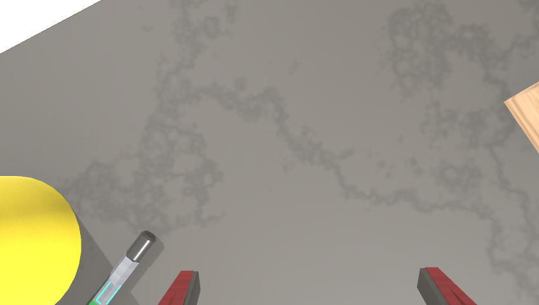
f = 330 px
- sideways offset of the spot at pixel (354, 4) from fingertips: Right 3 cm.
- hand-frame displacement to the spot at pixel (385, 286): Right 4 cm, down 4 cm, forward 4 cm.
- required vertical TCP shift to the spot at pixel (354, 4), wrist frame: Up 8 cm.
